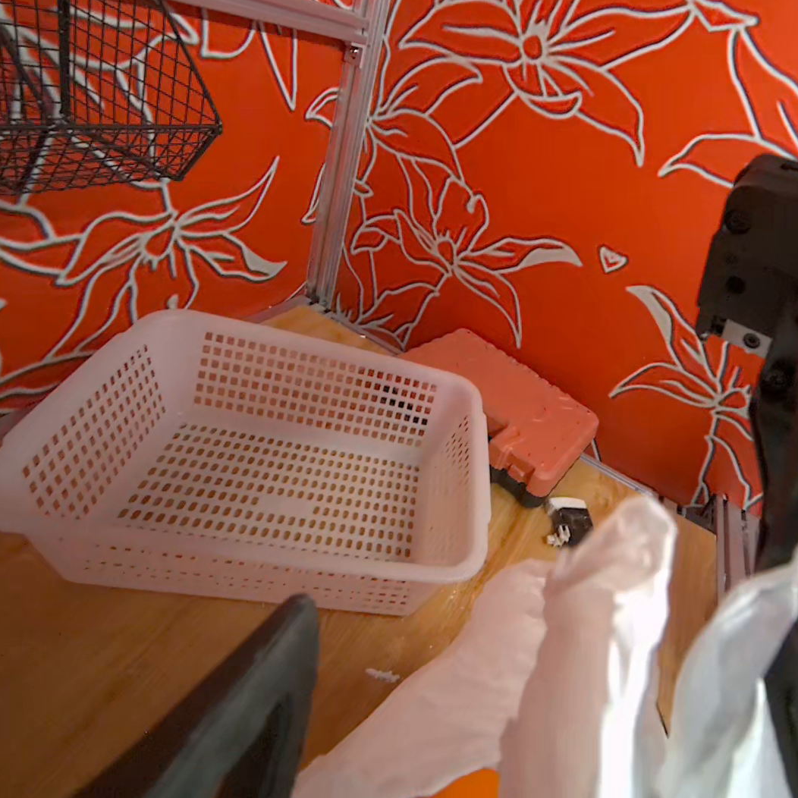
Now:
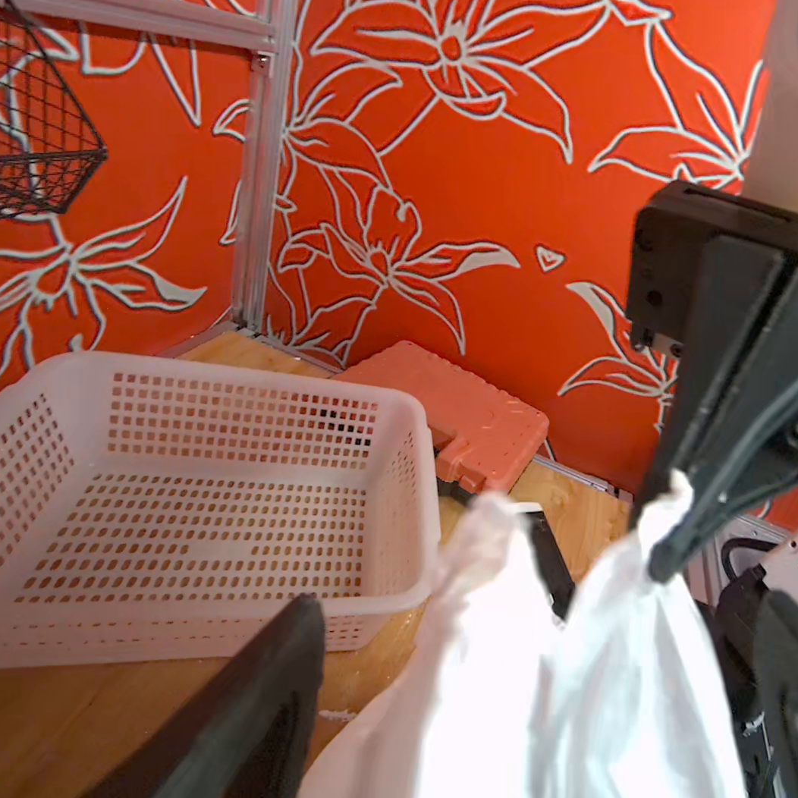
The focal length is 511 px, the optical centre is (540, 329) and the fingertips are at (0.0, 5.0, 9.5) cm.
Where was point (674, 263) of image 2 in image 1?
[764, 245]
